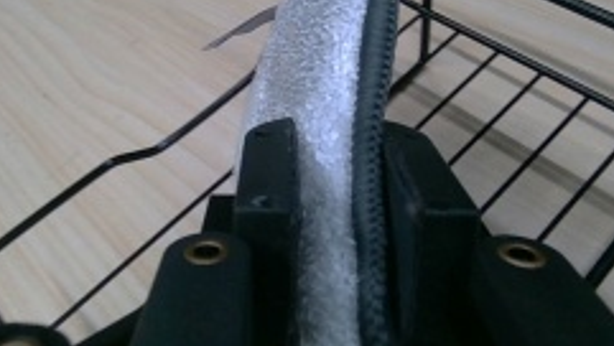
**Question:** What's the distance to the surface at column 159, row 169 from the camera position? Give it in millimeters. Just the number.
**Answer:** 240

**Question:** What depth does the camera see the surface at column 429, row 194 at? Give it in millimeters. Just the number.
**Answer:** 78

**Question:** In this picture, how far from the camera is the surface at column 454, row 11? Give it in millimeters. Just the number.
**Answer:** 269

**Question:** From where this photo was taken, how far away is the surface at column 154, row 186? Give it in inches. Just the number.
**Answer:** 9.3

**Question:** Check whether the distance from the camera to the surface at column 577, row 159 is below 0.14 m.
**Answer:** no

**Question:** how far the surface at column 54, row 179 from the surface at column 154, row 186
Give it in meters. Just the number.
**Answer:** 0.049

